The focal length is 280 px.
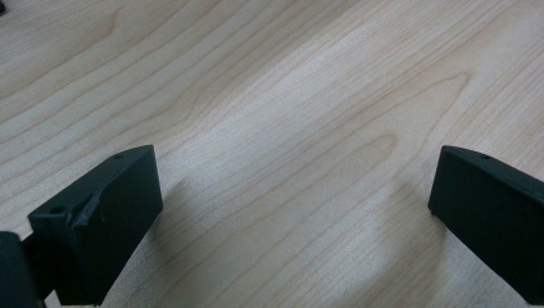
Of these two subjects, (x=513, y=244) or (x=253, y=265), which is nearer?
(x=513, y=244)

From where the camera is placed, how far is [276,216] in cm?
12.8

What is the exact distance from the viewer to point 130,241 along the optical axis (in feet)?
0.27

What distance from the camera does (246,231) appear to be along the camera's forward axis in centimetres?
12.5

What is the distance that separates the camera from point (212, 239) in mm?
124

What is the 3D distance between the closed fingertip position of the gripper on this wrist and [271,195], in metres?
0.02

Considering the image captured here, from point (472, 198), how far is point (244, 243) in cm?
8.5

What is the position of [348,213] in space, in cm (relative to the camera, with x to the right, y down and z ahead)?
(3.5, 2.7, 12.7)

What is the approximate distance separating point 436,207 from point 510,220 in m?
0.03

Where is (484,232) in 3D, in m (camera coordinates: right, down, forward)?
(0.058, 0.022, 0.076)

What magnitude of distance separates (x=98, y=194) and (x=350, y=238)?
9.9 cm

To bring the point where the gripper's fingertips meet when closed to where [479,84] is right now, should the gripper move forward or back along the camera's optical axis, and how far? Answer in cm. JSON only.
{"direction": "forward", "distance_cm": 4.0}

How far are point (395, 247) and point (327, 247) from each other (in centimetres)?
3.0

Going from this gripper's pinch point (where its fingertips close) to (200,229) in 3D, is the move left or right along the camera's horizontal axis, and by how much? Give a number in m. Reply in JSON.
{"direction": "left", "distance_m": 0.042}

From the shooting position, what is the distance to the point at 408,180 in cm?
13.3

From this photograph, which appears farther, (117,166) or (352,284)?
(352,284)

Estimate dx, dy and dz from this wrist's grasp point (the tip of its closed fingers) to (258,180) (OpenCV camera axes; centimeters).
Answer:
(-1.6, 0.5, 2.2)

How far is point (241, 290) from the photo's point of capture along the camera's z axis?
0.11m

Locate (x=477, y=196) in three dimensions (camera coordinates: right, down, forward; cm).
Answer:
(5.6, 1.2, 7.6)

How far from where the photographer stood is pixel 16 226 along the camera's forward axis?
4.56 inches

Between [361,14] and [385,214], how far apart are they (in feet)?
0.43

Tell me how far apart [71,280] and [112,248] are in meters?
0.01

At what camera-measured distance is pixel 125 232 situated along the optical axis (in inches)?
3.09

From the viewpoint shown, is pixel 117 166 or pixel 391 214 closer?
pixel 117 166

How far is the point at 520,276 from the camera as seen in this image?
6.7 centimetres
